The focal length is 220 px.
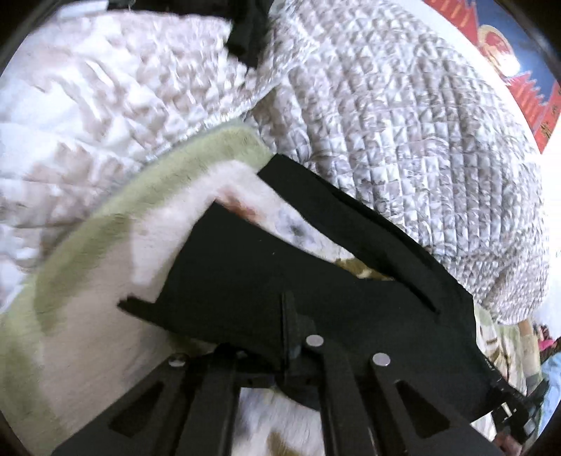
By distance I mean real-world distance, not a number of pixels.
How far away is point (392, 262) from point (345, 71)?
0.323 m

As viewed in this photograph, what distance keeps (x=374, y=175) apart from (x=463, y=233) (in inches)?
10.57

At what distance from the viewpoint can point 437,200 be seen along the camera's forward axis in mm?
359

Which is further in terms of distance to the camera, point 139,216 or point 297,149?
point 297,149

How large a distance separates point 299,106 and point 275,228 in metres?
0.224

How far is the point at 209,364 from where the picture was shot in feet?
0.213

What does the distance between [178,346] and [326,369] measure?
0.329 ft

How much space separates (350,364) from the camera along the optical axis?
0.215ft

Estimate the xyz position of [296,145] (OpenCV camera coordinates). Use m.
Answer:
(0.033, -0.168, 0.352)

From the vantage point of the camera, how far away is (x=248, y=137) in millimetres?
305

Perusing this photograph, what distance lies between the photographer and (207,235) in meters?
0.166

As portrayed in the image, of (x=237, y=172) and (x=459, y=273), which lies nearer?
(x=237, y=172)

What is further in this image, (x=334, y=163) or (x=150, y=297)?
(x=334, y=163)

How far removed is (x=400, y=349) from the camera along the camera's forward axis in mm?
161

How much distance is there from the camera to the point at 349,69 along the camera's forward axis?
269 millimetres

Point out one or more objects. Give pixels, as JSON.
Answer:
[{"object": "floral blanket", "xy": [88, 281]}]

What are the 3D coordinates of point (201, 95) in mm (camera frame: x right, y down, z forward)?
(-92, -174, 205)

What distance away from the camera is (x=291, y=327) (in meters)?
0.087
